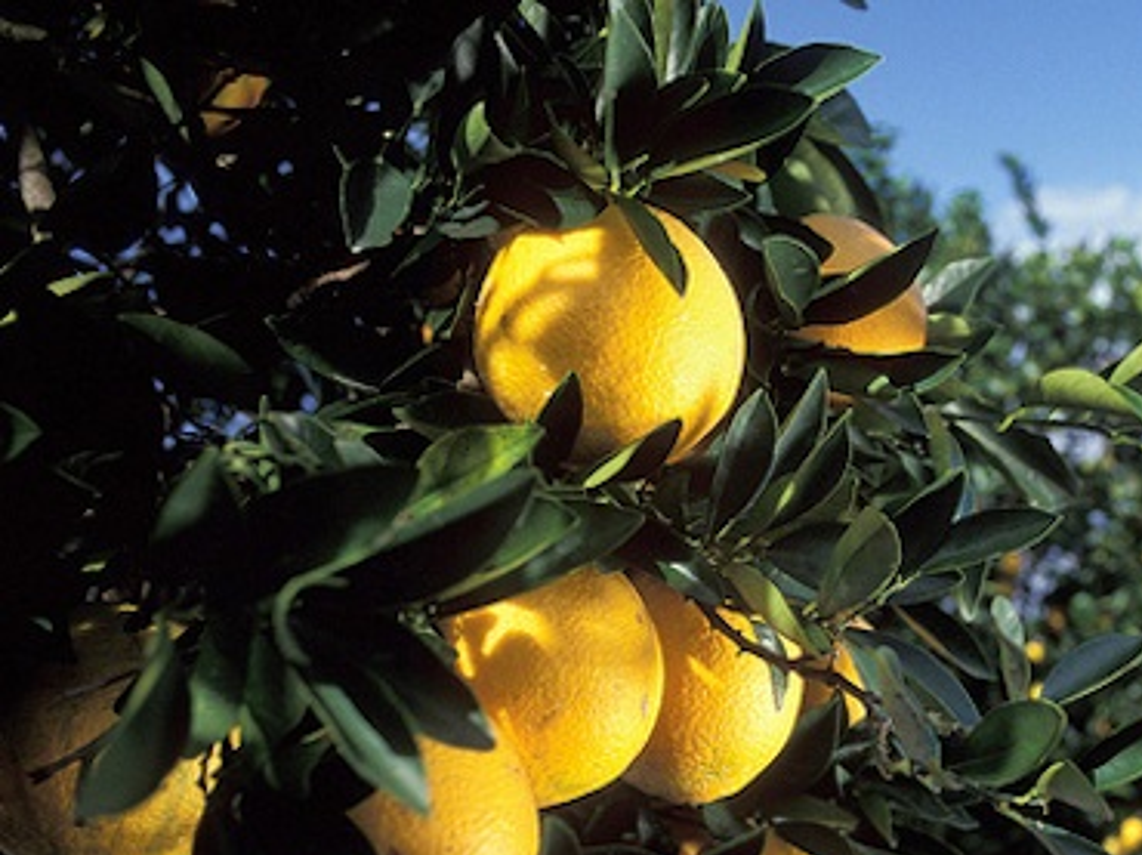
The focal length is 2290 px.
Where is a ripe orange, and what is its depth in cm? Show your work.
Location: (612, 331)
Opposite edges: (479, 297), (742, 365)
Size in the image = √((742 − 479)² + (365 − 297)²) = 272 px
Actual size ≈ 8.3 cm
Depth = focal length × actual size ÷ size in the image = 2290 × 8.3 ÷ 272 = 69.9 cm
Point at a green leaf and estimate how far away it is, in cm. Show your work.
Location: (439, 544)
Opposite edges: (353, 600), (532, 486)
Size in the image = √((532 − 353)² + (600 − 486)²) = 212 px
Actual size ≈ 5.3 cm
Depth = focal length × actual size ÷ size in the image = 2290 × 5.3 ÷ 212 = 57.2 cm
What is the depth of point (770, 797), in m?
0.80
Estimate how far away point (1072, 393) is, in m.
0.87
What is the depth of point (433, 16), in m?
0.76
